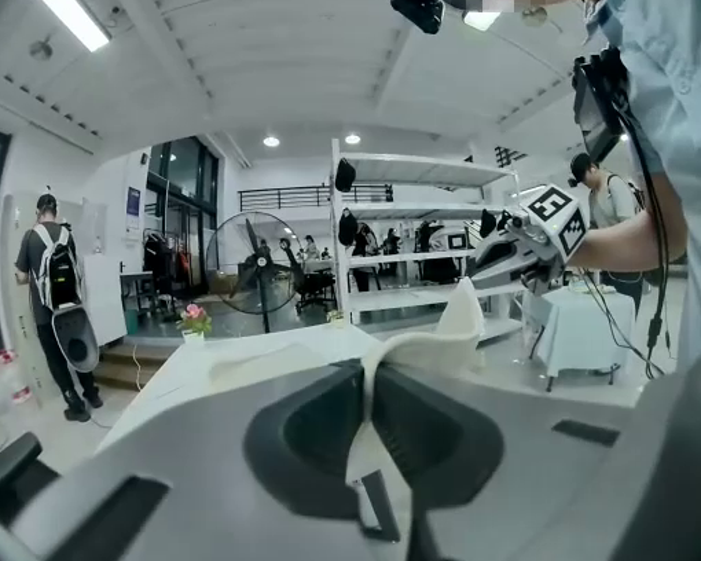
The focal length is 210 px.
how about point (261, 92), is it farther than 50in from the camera yep
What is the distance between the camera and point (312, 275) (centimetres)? Roughly 303.8cm.
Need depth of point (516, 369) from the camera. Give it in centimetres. The camera is 140.9cm from point (516, 369).
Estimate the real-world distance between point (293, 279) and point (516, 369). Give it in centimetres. The distance is about 204.7cm.
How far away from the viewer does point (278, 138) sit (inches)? Maybe 221.2in.
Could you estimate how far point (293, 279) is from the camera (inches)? I'd say 67.0in.
